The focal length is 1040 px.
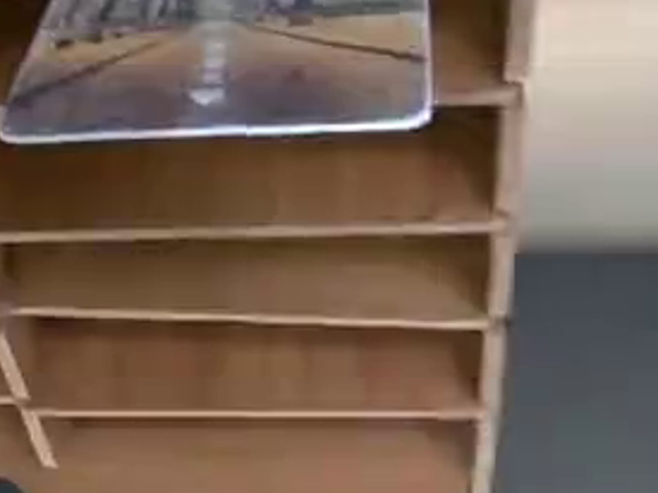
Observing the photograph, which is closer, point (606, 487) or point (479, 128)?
point (479, 128)

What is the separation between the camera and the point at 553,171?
1.240 ft

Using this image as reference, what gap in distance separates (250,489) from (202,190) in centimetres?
8.5

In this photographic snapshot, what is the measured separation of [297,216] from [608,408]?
0.715ft

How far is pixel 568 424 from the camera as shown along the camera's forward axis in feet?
1.206

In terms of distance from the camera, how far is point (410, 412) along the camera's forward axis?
224 millimetres

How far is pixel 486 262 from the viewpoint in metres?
0.208

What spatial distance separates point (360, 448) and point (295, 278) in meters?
0.054

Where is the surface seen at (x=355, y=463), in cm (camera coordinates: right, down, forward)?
(0.5, 5.1, 24.3)

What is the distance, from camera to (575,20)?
0.303m

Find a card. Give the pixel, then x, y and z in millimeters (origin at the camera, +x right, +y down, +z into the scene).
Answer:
(214, 49), at (-16, -26, 140)

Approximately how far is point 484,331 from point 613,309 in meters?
0.211

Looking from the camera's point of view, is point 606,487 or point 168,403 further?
point 606,487

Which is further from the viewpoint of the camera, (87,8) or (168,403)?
(168,403)

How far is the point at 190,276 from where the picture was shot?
0.699 feet

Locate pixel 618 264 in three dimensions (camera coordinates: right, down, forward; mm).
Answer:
(108, 8, 422)

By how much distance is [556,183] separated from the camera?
1.263 ft

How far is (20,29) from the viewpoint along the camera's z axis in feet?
0.598
